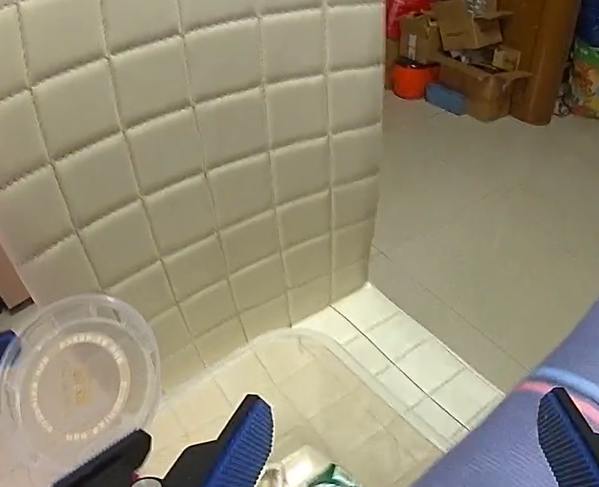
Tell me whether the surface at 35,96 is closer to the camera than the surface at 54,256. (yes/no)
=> Yes.
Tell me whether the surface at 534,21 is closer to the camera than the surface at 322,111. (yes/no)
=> No.
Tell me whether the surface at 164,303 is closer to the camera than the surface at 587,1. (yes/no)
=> Yes.
